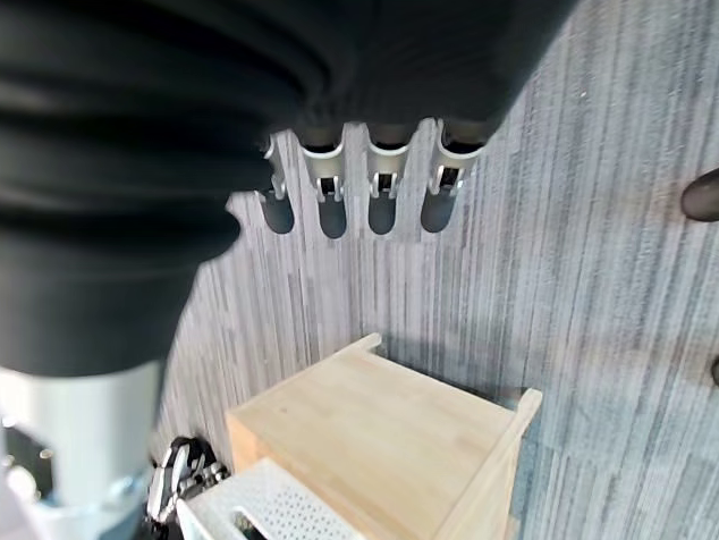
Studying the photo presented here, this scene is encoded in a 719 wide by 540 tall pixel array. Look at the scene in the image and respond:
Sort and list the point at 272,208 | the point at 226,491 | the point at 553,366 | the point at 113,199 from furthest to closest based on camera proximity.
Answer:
the point at 553,366
the point at 226,491
the point at 272,208
the point at 113,199

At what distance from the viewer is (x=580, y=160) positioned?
0.533 m

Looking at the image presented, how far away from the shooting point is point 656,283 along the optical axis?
1.696 ft

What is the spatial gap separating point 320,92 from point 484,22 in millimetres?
31

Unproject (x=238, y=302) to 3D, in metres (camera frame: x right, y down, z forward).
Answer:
(-0.391, 0.104, 1.132)

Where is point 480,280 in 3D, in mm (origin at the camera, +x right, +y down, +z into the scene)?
(217, 20, 656)

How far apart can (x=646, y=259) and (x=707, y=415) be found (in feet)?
0.784

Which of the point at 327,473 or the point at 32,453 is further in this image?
the point at 327,473

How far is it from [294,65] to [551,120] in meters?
0.587

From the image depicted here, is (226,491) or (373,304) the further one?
(373,304)

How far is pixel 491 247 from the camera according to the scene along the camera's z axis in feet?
2.072

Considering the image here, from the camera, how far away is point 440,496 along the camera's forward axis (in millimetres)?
439

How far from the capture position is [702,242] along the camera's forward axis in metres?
0.479

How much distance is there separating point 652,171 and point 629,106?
90 millimetres

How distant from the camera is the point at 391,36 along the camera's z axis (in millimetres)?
66

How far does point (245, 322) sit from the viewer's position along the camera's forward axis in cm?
113.8

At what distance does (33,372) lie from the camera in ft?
0.185

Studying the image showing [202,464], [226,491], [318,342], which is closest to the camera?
[226,491]

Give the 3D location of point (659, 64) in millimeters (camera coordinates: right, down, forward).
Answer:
(368, -253, 463)

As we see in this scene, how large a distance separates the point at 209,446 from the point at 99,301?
1.818m

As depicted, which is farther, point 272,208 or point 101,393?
point 272,208

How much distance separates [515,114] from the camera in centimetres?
56.5
